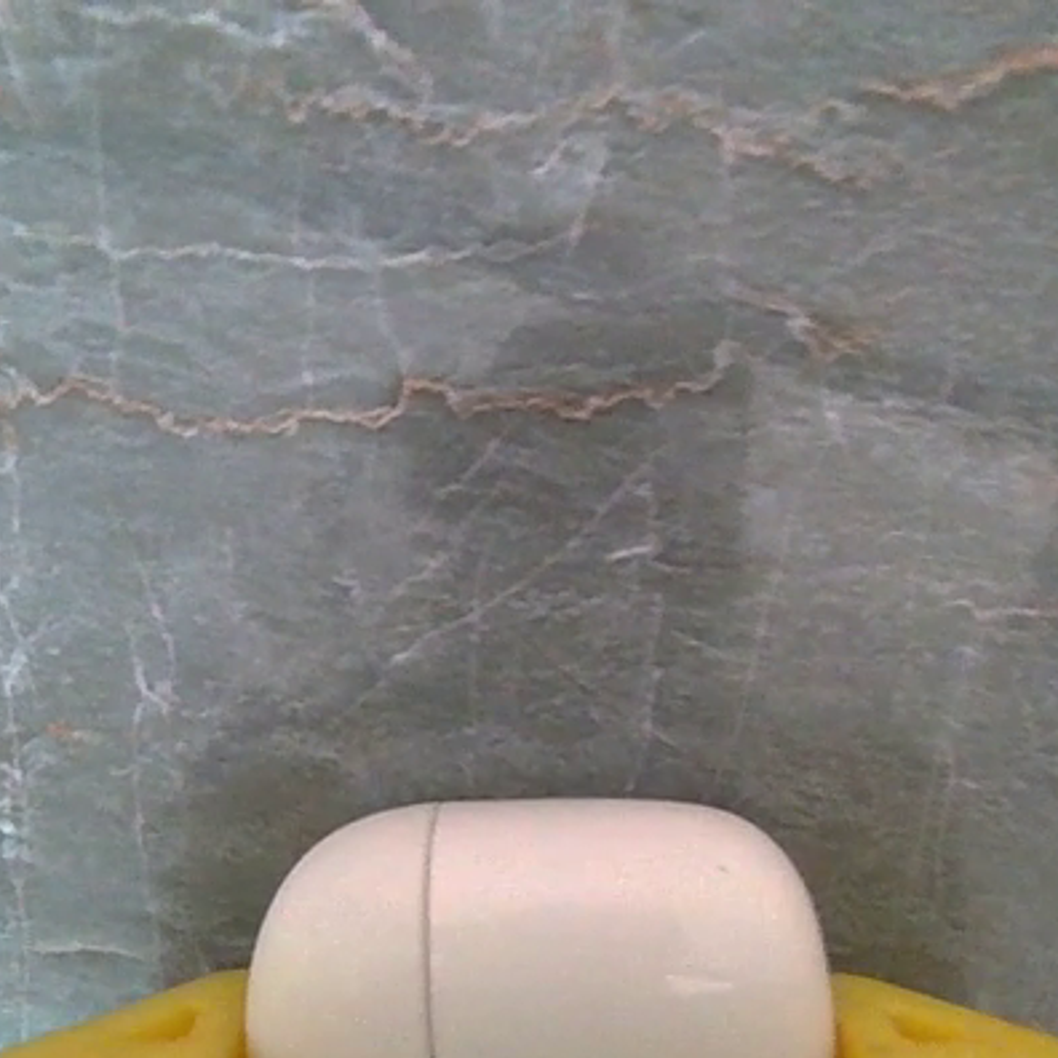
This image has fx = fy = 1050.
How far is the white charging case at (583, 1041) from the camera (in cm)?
7.9
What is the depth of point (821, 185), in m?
0.083
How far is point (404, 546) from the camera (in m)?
0.088
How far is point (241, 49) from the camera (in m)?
0.082
